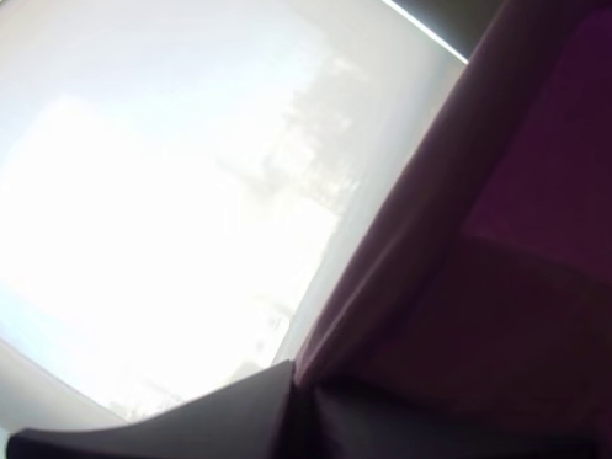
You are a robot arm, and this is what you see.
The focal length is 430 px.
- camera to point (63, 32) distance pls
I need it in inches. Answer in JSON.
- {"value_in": 30.5}
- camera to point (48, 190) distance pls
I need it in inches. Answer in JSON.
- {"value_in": 28.1}
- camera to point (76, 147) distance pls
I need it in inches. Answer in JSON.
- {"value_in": 29.5}
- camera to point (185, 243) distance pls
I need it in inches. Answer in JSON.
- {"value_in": 31.3}
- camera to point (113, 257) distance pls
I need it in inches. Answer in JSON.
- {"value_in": 29.1}
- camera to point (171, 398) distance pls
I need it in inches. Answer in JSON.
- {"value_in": 28.5}
